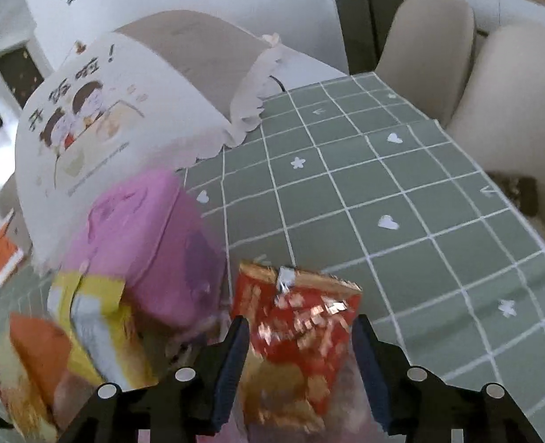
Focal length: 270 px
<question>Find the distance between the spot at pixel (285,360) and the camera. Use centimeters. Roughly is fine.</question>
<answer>12 cm</answer>
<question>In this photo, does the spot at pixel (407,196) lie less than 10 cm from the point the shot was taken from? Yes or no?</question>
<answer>No</answer>
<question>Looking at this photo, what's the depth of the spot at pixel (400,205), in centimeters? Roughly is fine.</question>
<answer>19 cm</answer>
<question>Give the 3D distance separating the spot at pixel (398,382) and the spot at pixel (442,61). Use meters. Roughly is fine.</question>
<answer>0.85 m</answer>
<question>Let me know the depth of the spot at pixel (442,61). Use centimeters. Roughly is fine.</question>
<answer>58 cm</answer>
